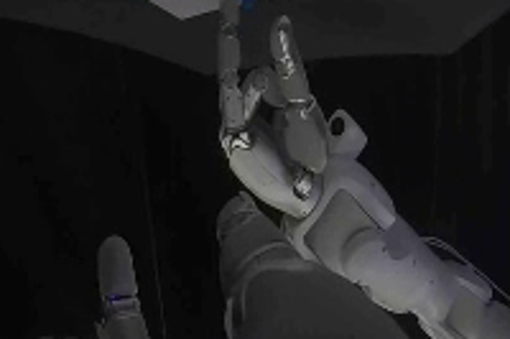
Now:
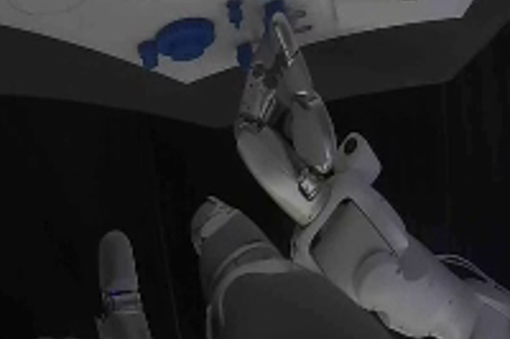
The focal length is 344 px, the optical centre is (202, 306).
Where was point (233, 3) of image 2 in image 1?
out of view
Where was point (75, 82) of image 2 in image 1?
[61, 6]
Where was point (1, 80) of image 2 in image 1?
out of view
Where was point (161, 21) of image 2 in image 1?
out of view
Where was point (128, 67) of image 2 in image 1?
out of view
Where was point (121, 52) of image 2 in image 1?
out of view
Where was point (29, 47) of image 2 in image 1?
out of view
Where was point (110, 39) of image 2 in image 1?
out of view
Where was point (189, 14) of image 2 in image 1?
out of view
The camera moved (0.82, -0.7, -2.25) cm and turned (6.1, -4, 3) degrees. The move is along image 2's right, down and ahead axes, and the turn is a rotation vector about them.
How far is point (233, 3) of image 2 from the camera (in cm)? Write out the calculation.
Same point in image 1: out of view, so can't triangulate
Depth ≈ 25.8 cm
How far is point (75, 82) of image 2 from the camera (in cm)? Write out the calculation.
Same point in image 1: (61, 6)
Lens distortion: too large to triangulate
Depth ≈ 36.8 cm
